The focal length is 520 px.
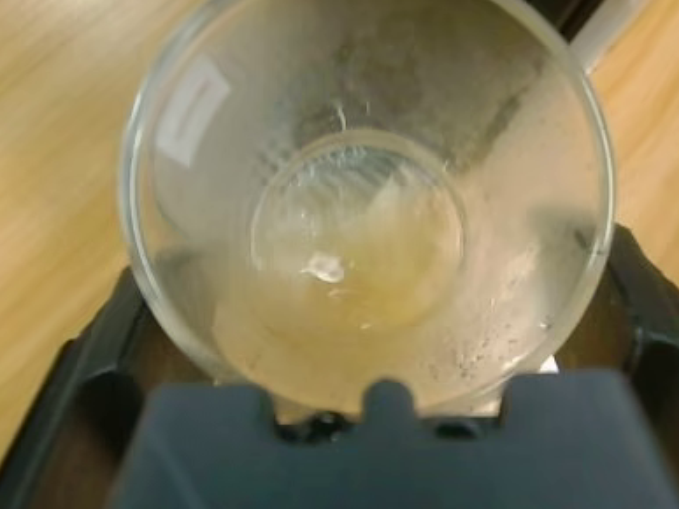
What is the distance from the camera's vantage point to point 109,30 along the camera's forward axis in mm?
200

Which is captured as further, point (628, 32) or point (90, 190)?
point (628, 32)

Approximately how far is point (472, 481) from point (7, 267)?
0.579 feet

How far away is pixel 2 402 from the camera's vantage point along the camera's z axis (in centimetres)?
16.5

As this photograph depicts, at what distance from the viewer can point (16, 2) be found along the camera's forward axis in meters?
0.199

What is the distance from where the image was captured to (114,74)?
0.196 m

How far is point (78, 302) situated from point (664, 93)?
0.798 ft

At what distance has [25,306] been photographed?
0.567ft

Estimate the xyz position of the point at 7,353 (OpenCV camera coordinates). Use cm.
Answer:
(-10.4, 3.1, 16.9)

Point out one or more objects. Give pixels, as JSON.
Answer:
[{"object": "tumbler", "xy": [367, 172]}]

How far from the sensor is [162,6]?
20.5 cm

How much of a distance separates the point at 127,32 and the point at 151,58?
0.045 feet

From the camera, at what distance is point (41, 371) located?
0.554 feet

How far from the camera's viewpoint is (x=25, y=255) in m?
0.177

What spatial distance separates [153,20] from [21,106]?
0.184 feet

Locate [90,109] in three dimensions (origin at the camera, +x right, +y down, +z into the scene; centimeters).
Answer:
(-8.8, -5.1, 19.1)
